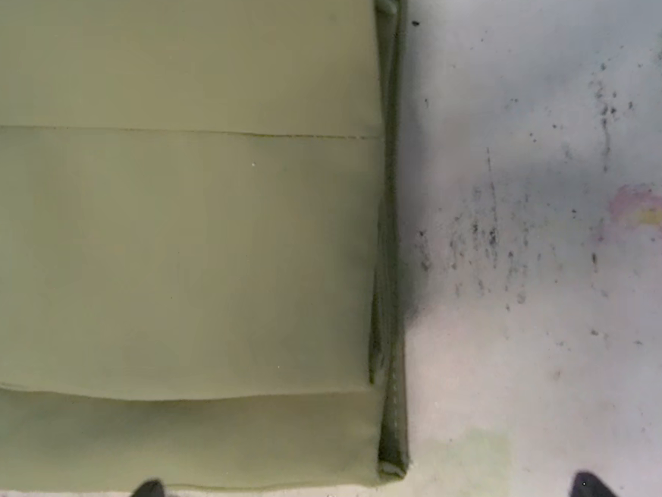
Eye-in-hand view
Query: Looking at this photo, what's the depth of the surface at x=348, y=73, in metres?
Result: It's about 0.163 metres away.
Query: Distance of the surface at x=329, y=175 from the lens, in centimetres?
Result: The surface at x=329, y=175 sits about 17.0 centimetres away.
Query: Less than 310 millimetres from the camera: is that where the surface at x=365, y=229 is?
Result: Yes.
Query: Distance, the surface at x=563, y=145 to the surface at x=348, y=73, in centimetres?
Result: I'd say 7.0 centimetres.
